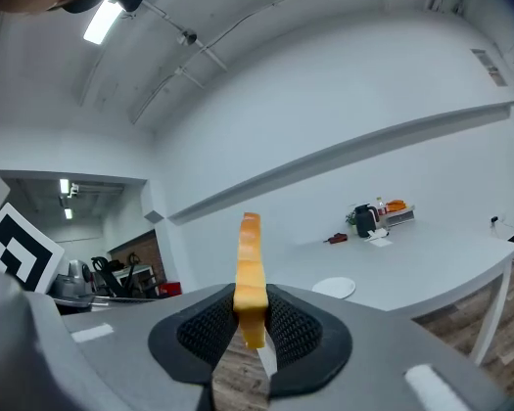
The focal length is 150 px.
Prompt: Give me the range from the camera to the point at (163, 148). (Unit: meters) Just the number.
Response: 1.89

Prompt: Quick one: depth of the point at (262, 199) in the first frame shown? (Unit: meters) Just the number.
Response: 1.40

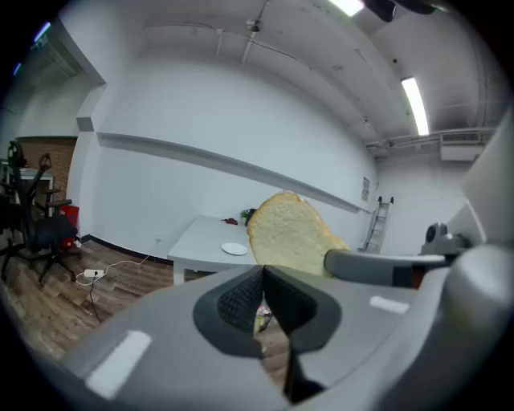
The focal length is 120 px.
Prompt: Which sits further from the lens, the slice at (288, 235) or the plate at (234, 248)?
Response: plate

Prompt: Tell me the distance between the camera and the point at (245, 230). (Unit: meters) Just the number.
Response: 1.13

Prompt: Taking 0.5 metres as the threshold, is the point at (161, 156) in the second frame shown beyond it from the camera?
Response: Yes.

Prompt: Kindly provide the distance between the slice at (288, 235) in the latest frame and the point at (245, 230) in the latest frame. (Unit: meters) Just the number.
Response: 1.02

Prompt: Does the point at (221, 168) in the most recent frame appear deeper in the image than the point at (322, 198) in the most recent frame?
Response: No.

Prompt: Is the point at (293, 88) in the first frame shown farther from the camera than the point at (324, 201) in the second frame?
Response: No.

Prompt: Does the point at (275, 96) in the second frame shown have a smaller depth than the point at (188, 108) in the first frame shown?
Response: Yes.

